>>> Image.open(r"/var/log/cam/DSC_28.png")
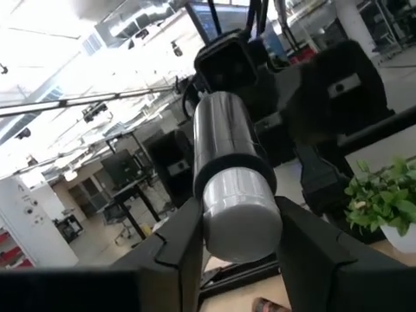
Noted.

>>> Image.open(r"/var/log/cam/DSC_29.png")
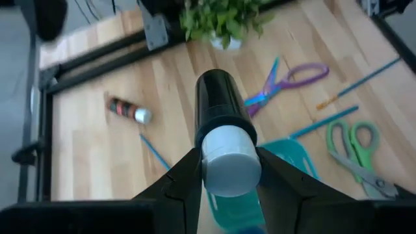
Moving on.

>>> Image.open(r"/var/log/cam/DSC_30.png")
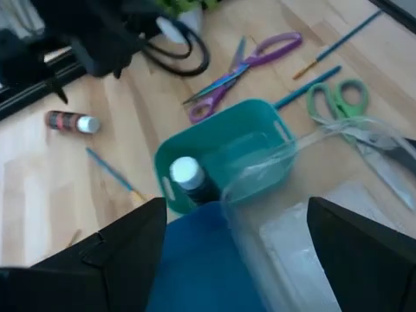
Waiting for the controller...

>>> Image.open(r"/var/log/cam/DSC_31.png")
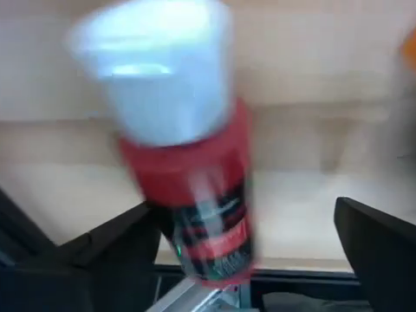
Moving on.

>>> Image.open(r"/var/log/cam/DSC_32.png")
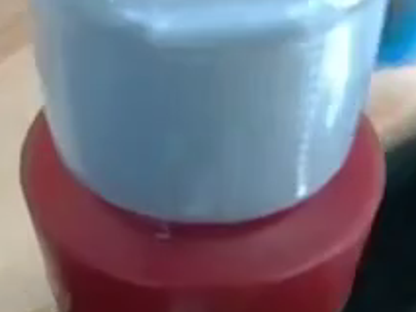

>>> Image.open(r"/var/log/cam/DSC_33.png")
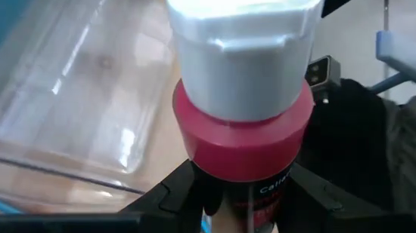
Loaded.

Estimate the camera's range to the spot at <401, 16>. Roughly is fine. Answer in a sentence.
The distance from the camera to the spot at <401, 16> is 2.0 m.

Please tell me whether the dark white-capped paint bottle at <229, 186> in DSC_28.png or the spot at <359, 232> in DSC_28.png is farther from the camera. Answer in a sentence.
Between the dark white-capped paint bottle at <229, 186> in DSC_28.png and the spot at <359, 232> in DSC_28.png, the one lying at greater depth is the spot at <359, 232> in DSC_28.png.

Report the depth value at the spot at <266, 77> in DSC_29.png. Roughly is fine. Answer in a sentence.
Along the camera's viewing axis, the spot at <266, 77> in DSC_29.png is 0.4 m out.

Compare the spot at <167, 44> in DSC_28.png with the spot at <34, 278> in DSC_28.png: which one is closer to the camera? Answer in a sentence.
Checking the spot at <167, 44> in DSC_28.png against the spot at <34, 278> in DSC_28.png, the one with less depth is the spot at <34, 278> in DSC_28.png.

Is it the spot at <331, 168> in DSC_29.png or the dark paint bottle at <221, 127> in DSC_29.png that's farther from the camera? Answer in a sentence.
As for the spot at <331, 168> in DSC_29.png and the dark paint bottle at <221, 127> in DSC_29.png, the farther away is the spot at <331, 168> in DSC_29.png.

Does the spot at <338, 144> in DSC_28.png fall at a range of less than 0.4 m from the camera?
No.

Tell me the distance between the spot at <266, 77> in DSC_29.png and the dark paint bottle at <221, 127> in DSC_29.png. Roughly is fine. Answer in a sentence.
Measured in 3D, the distance from the spot at <266, 77> in DSC_29.png to the dark paint bottle at <221, 127> in DSC_29.png is 0.3 m.

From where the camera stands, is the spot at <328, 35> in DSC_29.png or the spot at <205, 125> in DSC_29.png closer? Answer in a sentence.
Comparing how far the spot at <328, 35> in DSC_29.png and the spot at <205, 125> in DSC_29.png are from the camera, the nearer is the spot at <205, 125> in DSC_29.png.

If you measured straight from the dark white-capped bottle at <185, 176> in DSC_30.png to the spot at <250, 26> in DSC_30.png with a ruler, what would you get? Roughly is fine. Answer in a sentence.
The spot at <250, 26> in DSC_30.png lies at a distance from the dark white-capped bottle at <185, 176> in DSC_30.png of about 0.3 m.

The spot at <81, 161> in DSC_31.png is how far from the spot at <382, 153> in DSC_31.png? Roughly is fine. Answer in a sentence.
The direct distance between the spot at <382, 153> in DSC_31.png and the spot at <81, 161> in DSC_31.png works out to 0.1 m.

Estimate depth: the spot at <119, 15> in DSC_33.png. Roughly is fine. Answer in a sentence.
Relative to the camera, the spot at <119, 15> in DSC_33.png sits at a depth of 0.3 m.

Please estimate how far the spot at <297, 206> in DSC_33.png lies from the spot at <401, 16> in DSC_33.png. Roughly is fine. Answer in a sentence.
A straight line from the spot at <297, 206> in DSC_33.png to the spot at <401, 16> in DSC_33.png would be 2.6 m long.

